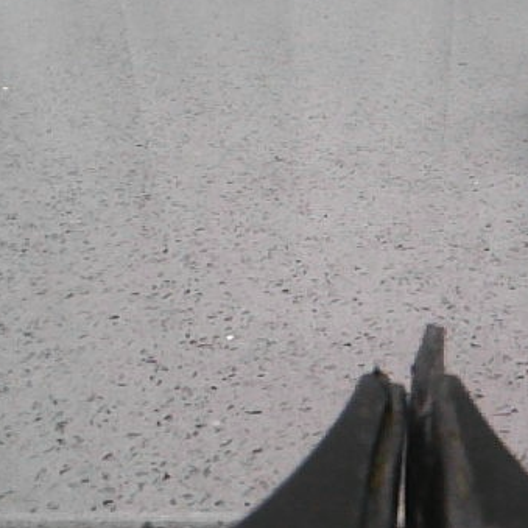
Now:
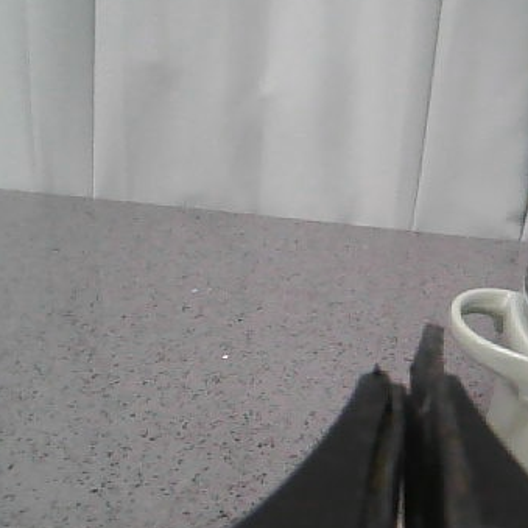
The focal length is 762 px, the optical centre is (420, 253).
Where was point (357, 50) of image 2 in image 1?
out of view
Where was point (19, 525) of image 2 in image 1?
[62, 169]
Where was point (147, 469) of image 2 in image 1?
[193, 135]
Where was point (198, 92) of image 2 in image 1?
out of view
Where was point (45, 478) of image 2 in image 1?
[87, 140]
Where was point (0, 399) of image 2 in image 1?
[33, 94]
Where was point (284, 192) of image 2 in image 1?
out of view
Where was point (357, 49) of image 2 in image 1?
out of view
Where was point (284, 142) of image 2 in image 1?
out of view
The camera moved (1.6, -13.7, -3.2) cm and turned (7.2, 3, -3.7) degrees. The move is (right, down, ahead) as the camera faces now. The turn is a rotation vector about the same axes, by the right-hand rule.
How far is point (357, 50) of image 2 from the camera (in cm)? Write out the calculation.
Match in image 1: out of view, so can't triangulate
Depth: about 72.0 cm
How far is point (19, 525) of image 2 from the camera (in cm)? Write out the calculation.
Match in image 1: (62, 169)
Lens distortion: small
Without the rotation = (62, 169) rotated by (-7.2, -3, 3.7) degrees = (18, 239)
Disparity in y = 239 - 525 = -286 px
Pixels from centre = 239 - 253 = -14 px
Depth = (focal length * move down - pixels from centre * move ahead) / disparity = (762 * (-13.7) - (-14) * (-3.2)) / (-286) = (-10439.4 - 44.8) / (-286) = -10484.2 / (-286) = 36.7 cm
